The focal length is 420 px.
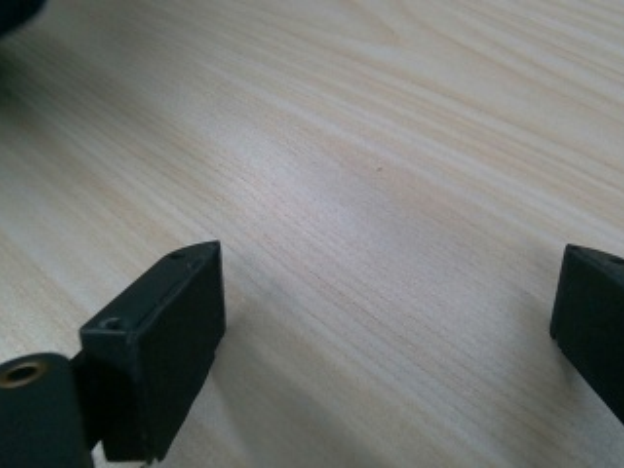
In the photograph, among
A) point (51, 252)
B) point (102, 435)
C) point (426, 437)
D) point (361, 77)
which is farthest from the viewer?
point (361, 77)

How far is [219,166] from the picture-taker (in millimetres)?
132

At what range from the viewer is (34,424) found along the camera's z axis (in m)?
0.050

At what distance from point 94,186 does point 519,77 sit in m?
0.142

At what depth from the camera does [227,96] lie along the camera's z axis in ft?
0.478

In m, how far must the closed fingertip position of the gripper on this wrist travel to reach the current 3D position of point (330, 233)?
0.017

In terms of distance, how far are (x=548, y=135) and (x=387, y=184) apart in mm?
55

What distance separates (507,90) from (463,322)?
0.084 m

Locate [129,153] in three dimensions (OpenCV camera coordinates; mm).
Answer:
(-57, -25, 137)

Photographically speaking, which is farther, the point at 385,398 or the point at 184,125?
the point at 184,125

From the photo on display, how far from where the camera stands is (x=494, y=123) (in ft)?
0.431

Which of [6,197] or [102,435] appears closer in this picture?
[102,435]

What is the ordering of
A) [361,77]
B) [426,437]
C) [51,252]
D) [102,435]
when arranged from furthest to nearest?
[361,77] > [51,252] > [426,437] > [102,435]

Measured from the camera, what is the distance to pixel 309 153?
0.432 feet

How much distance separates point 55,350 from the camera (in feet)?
0.358

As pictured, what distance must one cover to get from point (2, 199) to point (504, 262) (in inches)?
5.74

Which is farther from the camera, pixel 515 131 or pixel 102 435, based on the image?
pixel 515 131

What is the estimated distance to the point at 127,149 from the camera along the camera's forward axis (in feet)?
0.454

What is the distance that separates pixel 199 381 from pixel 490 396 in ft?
0.210

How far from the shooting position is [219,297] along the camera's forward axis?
0.306 feet

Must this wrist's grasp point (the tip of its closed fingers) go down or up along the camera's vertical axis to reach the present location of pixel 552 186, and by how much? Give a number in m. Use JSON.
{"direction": "up", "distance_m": 0.023}

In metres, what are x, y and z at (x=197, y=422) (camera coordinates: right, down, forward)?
(-0.026, 0.043, 0.098)

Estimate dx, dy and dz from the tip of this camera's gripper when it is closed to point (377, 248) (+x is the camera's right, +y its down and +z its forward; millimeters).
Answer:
(0, -5, 3)

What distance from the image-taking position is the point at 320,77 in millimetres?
147

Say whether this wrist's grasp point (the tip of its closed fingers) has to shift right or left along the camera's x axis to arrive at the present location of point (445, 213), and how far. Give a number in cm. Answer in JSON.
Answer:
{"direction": "right", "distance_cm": 2.0}

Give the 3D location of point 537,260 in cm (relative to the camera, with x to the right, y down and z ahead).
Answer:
(6.0, 0.7, 10.8)

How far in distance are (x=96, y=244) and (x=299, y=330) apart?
0.063m
